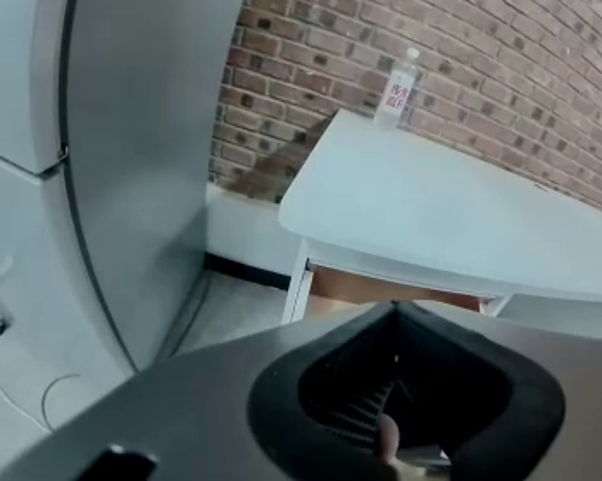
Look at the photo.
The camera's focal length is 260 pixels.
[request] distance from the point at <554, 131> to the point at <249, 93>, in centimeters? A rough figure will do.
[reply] ~103 cm.
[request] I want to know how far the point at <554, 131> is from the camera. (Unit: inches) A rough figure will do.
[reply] ~22 in.
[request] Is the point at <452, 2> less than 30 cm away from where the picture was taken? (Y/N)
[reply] N.
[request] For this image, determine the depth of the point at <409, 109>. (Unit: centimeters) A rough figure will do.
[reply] ~64 cm.
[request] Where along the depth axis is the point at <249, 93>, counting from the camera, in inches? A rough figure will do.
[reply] ~28 in.
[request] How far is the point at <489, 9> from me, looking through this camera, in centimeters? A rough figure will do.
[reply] ~40 cm.
